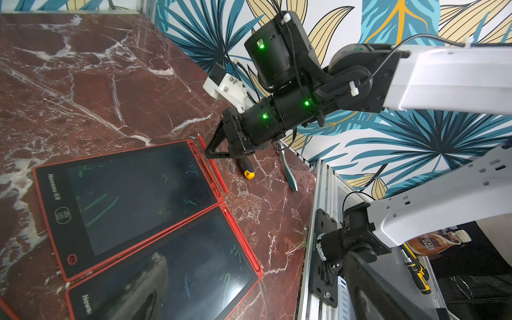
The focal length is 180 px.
Left or right: which way must the jaws travel to line up with the tablet near (112, 199)?
left
Left or right: which way must the jaws travel to line up with the red stylus near (201, 140)?
left
How much more must the gripper move forward for its fingers to be level with the red stylus near (201, 140) (cm)? Just the number.
31.7
If the end effector travels 6cm straight along where it's pointed, does it stop short of the tablet near (112, 199)? Return a boolean.
true
